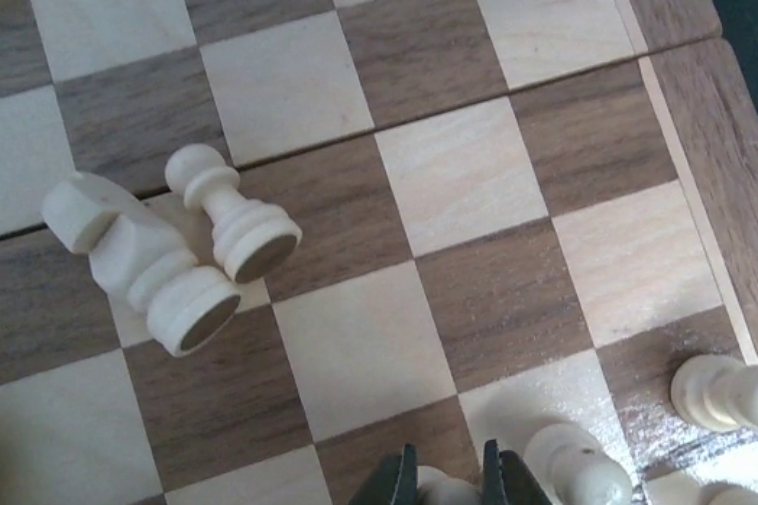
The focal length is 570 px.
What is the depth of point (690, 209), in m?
0.12
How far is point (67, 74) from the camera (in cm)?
11.8
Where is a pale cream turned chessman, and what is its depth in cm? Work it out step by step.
Position in the image: (255, 235)
Endpoints: (179, 150), (275, 265)
Size in the image = sqrt((275 - 179)^2 + (265 - 150)^2) = 150 px
Real size ≈ 2.8 cm
Depth = focal length * real size / size in the image = 570 * 2.8 / 150 = 10.6 cm
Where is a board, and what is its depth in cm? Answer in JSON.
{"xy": [507, 271], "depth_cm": 12.0}
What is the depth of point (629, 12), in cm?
12.9
